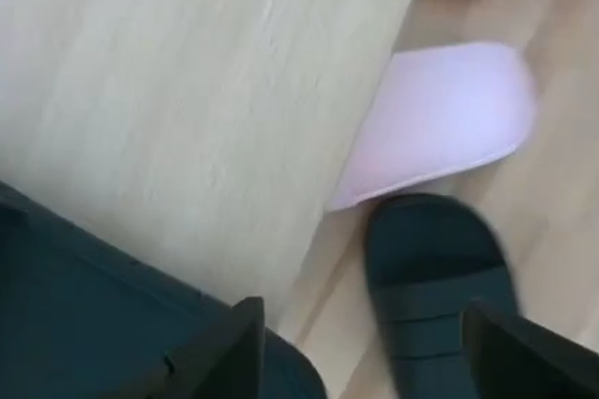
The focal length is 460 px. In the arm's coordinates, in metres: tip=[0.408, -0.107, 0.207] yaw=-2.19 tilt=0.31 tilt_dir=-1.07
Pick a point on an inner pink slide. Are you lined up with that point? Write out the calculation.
Inner pink slide: at (453, 111)
Going straight down, the gripper lands at: (329, 280)
Error right in the picture ≈ 0.096 m
Error up in the picture ≈ 0.091 m
Picture right, in the arm's axes = (cos(yaw), sin(yaw)) = (cos(-2.19), sin(-2.19)) = (-0.580, -0.814)
Picture up, in the arm's axes = (-sin(yaw), cos(yaw)) = (0.814, -0.580)
Move = error right × picture right + error up × picture up = 0.096 × (-0.580, -0.814) + 0.091 × (0.814, -0.580) = (0.018, -0.131) m
New position = tip + move = (0.408, -0.107) + (0.018, -0.131) = (0.426, -0.238) m
Distance to move = √(0.018² + (-0.131)²) = 0.132 m
Lined up (within 0.02 m)? 0.132 ≥ 0.02, so no
